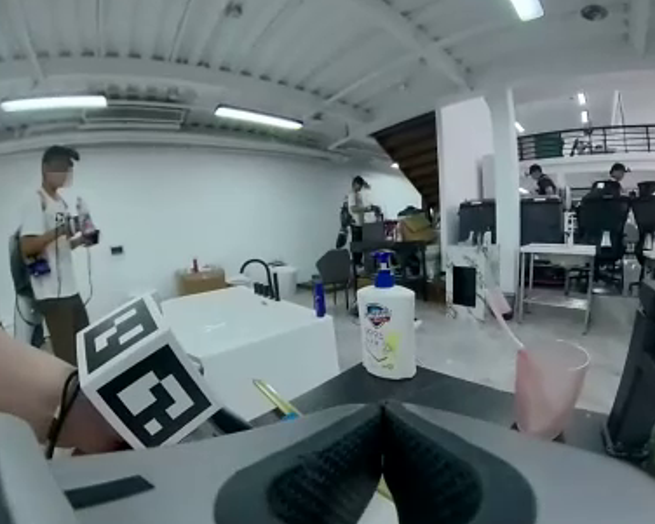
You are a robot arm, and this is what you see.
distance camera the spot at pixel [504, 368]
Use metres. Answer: 1.643
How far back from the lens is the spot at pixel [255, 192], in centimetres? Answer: 492.5
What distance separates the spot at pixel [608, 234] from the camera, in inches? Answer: 69.8
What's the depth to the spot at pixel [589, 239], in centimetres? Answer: 197.4
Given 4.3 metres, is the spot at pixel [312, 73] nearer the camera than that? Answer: yep
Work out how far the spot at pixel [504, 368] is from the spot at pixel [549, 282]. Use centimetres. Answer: 173.1
